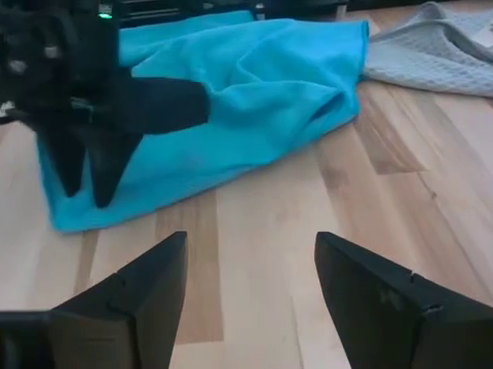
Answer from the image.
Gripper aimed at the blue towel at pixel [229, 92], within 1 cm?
no
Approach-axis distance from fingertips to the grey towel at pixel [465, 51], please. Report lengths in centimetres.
About 28.8 cm.
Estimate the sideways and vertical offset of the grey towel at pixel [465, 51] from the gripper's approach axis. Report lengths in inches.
You'd move 9.9 in right and 2.6 in up.
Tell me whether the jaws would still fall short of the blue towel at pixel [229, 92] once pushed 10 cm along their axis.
yes
